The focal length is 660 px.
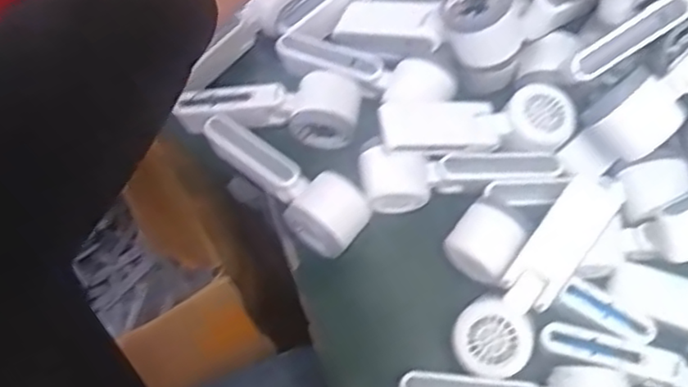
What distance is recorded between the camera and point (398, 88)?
57.7cm

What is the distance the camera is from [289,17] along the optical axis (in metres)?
0.616

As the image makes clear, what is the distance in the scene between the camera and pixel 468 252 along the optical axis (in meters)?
0.536

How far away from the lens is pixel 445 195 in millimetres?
571

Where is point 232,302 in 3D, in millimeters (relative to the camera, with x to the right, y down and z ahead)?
(-131, 127, 771)

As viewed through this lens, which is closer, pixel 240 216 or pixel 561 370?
pixel 561 370

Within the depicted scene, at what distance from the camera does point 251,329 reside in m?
0.775

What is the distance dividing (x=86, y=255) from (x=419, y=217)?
1.817ft

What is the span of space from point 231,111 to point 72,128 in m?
0.241

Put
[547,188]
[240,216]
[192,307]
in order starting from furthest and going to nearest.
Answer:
[240,216], [192,307], [547,188]

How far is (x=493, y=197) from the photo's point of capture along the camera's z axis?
0.547 metres

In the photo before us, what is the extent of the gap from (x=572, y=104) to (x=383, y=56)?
171mm

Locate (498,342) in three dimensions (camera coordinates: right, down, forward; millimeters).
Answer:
(114, 109, 484)

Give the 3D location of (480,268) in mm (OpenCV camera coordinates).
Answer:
(110, 60, 530)

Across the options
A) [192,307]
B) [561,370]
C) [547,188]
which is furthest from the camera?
[192,307]

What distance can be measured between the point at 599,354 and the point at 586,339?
1.4 cm

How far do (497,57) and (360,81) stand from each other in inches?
4.79

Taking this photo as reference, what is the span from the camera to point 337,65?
59.3cm

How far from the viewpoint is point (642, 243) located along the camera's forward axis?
0.523 m

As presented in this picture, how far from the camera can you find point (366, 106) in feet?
2.020

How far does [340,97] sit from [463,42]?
0.120 metres

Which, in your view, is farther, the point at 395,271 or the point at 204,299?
the point at 204,299

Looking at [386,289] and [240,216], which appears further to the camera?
[240,216]
